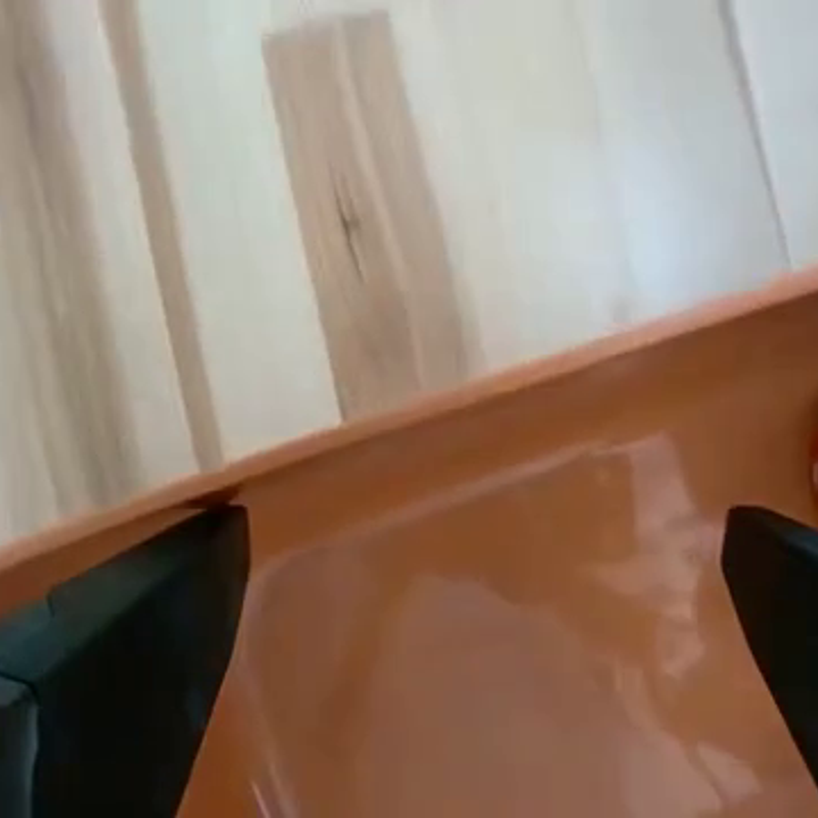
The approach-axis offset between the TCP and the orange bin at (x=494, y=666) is 8 cm.
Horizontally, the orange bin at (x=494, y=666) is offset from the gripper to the right.
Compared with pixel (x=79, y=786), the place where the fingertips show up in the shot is higher.
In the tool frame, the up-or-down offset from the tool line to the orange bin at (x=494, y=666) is 9 cm down.
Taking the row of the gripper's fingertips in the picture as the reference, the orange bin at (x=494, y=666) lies below it.
